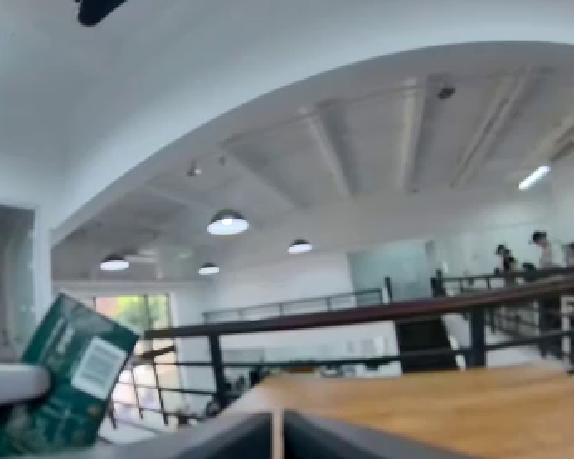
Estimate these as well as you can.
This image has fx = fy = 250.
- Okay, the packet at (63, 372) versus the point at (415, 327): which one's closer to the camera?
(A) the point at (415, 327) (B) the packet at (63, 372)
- (B)
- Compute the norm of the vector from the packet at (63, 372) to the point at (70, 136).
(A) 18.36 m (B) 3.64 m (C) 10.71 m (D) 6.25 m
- (B)
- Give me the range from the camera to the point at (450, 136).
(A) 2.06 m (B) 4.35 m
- (B)
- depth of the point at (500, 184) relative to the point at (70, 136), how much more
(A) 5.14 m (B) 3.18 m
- (B)
